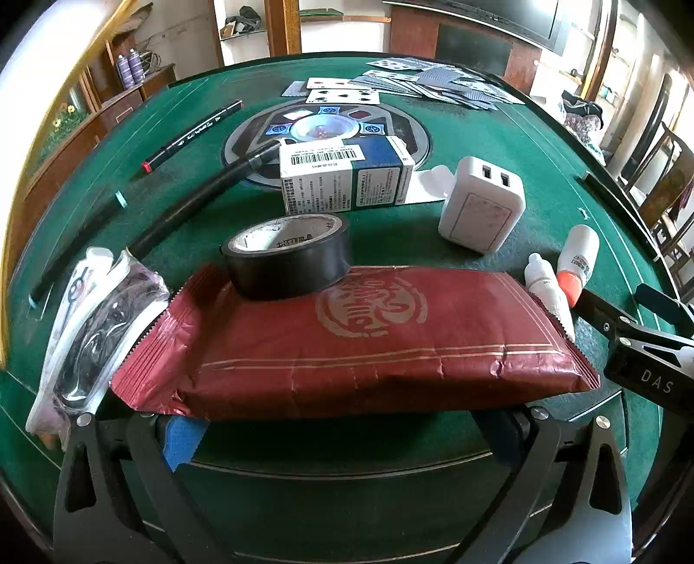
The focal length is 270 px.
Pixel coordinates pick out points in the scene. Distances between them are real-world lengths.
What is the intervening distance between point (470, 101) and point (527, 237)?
25.7 cm

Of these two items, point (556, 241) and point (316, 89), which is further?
point (316, 89)

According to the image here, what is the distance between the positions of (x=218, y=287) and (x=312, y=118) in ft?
0.675

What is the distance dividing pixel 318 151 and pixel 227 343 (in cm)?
11.2

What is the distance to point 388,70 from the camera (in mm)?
351

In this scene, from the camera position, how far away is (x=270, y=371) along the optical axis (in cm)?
6.9

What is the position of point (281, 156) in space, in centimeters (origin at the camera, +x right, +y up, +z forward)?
(-3.5, 7.0, 13.5)

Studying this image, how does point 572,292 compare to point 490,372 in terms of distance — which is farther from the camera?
point 572,292

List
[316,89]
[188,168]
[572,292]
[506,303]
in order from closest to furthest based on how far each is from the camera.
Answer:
[506,303] < [572,292] < [188,168] < [316,89]

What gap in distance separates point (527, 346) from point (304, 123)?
25.2 cm

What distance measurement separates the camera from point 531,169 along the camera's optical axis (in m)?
0.200

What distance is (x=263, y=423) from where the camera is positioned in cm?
9.9

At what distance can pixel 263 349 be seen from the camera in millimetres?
75

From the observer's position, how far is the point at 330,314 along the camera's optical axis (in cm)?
8.4

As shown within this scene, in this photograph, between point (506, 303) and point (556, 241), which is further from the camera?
point (556, 241)

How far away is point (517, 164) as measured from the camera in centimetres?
20.2

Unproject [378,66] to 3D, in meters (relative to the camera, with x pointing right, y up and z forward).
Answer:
(0.063, 0.391, 0.364)

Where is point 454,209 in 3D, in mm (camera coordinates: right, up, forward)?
(56, 37, 123)

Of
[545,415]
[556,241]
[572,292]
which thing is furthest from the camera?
[556,241]

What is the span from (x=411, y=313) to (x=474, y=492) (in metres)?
0.090

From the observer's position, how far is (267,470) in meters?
0.088

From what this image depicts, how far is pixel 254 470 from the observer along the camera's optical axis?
0.087 meters

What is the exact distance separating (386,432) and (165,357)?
0.301 ft
